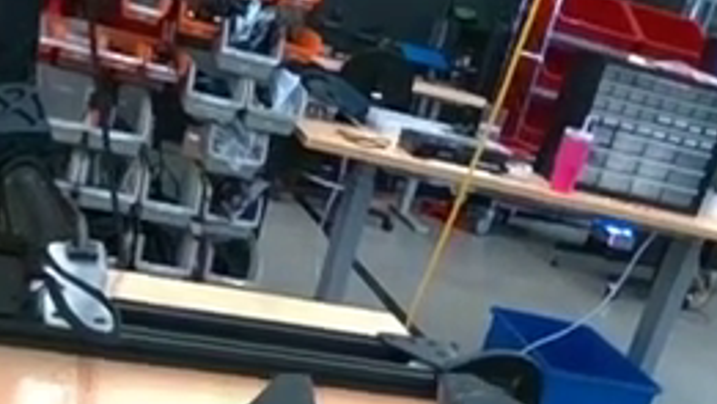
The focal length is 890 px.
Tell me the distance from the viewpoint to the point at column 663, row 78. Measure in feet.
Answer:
approx. 8.6 feet
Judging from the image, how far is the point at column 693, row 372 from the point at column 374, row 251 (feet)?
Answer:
approx. 4.6 feet
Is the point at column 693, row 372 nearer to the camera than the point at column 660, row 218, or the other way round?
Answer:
the point at column 660, row 218
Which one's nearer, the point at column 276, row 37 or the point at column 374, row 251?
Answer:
the point at column 276, row 37
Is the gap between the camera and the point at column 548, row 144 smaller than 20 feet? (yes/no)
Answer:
yes
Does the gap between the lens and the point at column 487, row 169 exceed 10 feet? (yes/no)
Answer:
no
